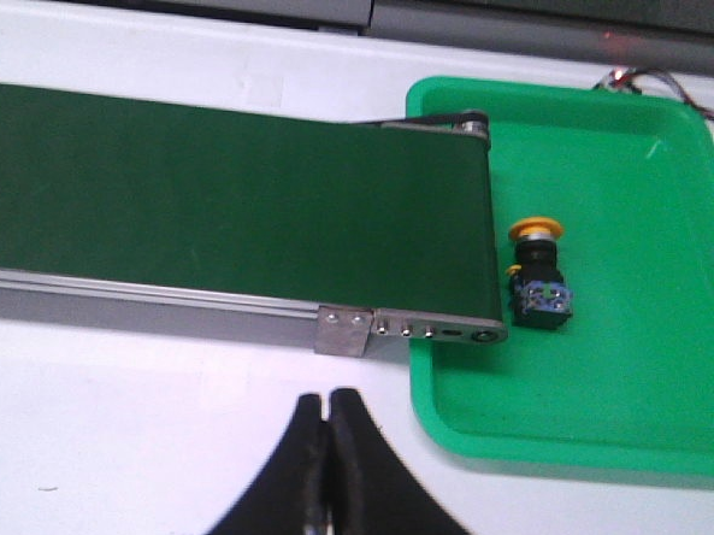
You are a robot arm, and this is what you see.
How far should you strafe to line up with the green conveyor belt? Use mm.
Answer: 78 mm to the left
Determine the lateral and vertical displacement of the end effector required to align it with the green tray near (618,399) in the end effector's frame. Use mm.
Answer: 192 mm to the right, 147 mm down
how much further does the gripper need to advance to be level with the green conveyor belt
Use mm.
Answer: 272 mm
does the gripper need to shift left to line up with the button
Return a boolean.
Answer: false
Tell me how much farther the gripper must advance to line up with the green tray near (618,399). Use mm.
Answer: 249 mm
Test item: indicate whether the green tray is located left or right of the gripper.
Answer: right
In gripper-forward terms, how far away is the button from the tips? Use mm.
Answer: 289 mm
